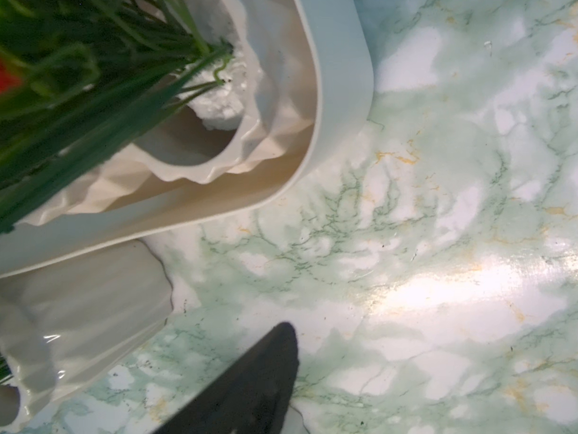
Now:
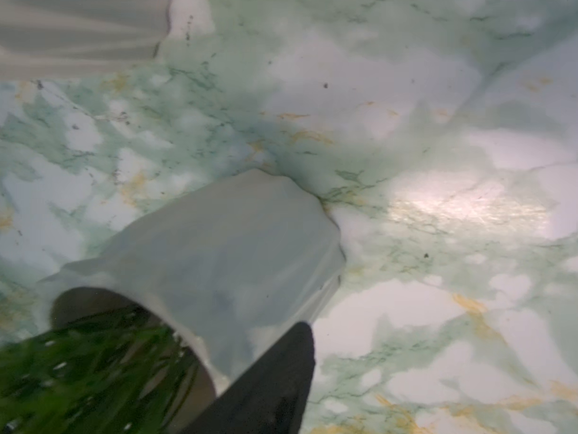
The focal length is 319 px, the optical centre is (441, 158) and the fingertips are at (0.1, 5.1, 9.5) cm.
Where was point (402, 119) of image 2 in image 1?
[324, 340]
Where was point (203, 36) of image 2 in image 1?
[194, 309]
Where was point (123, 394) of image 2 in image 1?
out of view
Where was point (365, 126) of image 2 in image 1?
[303, 347]
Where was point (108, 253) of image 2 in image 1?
out of view
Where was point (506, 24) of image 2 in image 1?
[369, 281]
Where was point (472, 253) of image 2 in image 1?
[391, 416]
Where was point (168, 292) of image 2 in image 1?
out of view
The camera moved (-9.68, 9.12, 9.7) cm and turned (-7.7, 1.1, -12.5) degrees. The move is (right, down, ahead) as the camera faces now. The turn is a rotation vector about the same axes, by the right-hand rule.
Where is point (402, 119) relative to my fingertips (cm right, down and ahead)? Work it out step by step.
In image 1: (324, 340)
Lens distortion: small, but non-square pixels can throw off triangulation
Estimated depth ≈ 15.7 cm
Right of the camera = (x − centre x) × depth / focal length = (402 − 441) × 15.7 / 319 = -1.9 cm
Down from the camera = (y − centre y) × depth / focal length = (119 − 158) × 15.7 / 319 = -1.9 cm
From the fingertips = (right, down, depth) − fingertips = (-1.9, -1.9, 15.7) − (0.1, 5.1, 9.5) = (-2.0, -7.0, 6.2) cm
Between the fingers? no
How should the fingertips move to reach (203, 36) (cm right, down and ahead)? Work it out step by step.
In image 1: (194, 309)
Lens distortion: small, but non-square pixels can throw off triangulation
Estimated depth ≈ 16.4 cm
Right of the camera ≈ -12.4 cm
Down from the camera ≈ -5.9 cm
From the fingertips = (right, down, depth) − fingertips = (-12.4, -5.9, 16.4) − (0.1, 5.1, 9.5) = (-12.5, -11.0, 6.9) cm
Between the fingers? no
